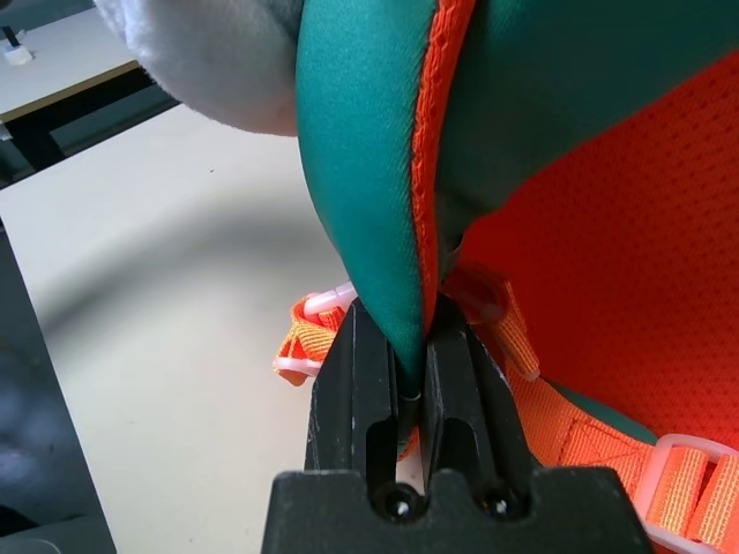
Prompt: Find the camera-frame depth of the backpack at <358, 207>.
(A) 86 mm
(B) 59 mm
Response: A

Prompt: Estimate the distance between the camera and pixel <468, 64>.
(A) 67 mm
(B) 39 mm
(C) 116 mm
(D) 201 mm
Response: A

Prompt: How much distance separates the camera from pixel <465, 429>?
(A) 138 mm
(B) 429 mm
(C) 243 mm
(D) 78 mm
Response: D

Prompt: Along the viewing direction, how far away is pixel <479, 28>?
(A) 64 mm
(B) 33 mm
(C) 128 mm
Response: A

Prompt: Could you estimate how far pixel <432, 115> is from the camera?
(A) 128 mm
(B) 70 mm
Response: B

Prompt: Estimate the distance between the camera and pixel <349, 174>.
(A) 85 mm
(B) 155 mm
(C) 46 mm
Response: A

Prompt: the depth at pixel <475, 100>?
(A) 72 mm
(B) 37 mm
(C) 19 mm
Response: A

